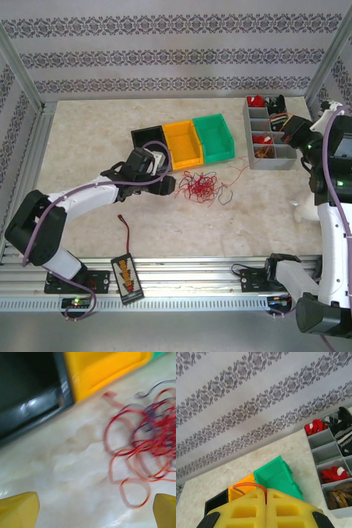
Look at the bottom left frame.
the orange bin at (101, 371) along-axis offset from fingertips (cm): 10.2
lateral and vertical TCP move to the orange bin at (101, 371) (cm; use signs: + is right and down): [+0.5, -7.2]
